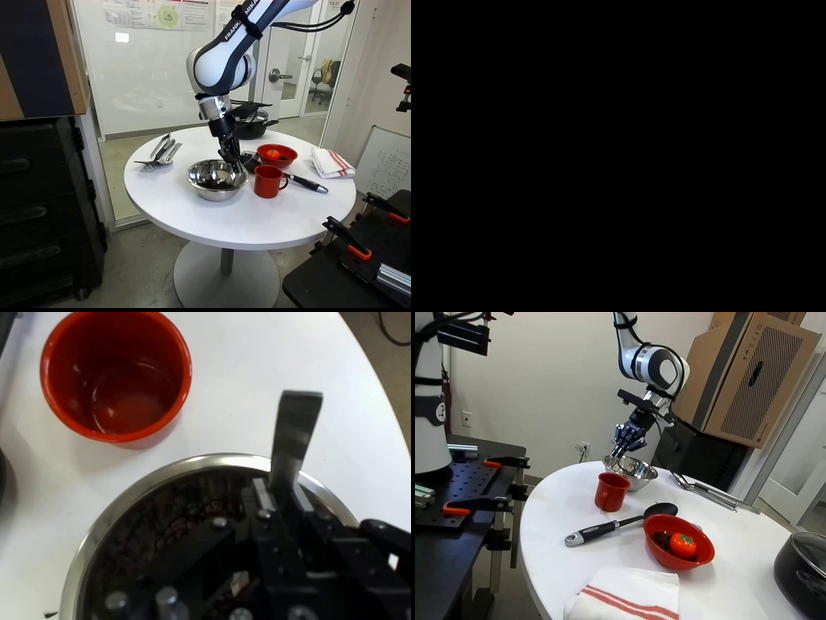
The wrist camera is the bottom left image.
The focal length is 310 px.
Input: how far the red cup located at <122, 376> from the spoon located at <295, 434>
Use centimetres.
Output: Approx. 19.1cm.
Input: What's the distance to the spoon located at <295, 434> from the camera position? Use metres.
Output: Approx. 0.137m.
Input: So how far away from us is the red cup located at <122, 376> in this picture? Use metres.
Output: Approx. 0.277m.
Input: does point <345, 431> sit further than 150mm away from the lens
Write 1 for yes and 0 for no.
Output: 1
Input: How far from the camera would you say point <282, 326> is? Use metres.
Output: Approx. 0.292m.
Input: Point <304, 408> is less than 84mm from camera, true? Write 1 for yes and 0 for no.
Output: 0
